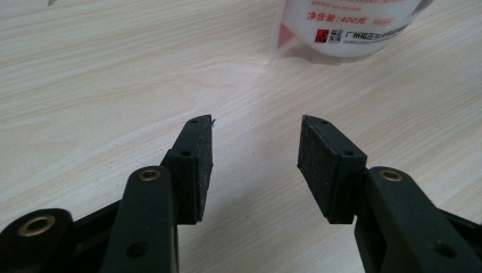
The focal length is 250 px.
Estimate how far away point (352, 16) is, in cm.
15.3
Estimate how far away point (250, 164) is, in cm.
14.5
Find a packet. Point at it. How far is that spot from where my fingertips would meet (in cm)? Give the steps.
Where the fingertips would meet: at (251, 125), depth ~ 10.8 cm
Packet: at (326, 31), depth ~ 16.2 cm
Ahead = object depth - fingertip depth = 16.2 - 10.8 = 5.4 cm
Right of the fingertips ~ 5.2 cm
Down from the fingertips ~ -6.5 cm
Total distance = sqrt(ahead**2 + right**2 + down**2) = sqrt(5.4**2 + 5.2**2 + (-6.5)**2) = 9.9 cm
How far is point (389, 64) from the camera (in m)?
0.19
